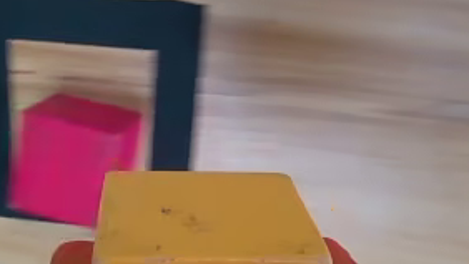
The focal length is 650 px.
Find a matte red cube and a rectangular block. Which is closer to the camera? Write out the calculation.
Matte red cube: at (77, 140), depth ≈ 24.2 cm
Rectangular block: at (210, 259), depth ≈ 11.5 cm
Compare the depths: 11.5 < 24.2
Answer: rectangular block
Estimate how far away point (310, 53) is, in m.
0.255
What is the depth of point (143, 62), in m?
0.268
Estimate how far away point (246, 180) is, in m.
0.142
